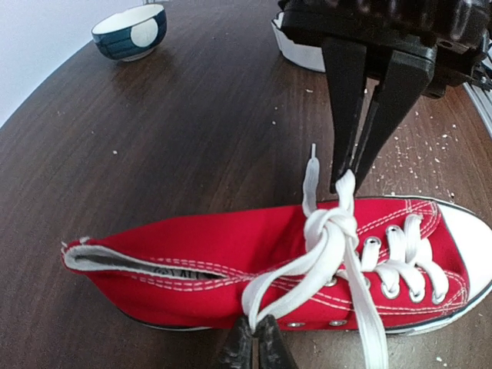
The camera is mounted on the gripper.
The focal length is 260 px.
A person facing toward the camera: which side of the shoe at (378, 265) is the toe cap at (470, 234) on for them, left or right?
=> Left.
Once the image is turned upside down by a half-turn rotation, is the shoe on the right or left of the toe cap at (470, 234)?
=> Right.
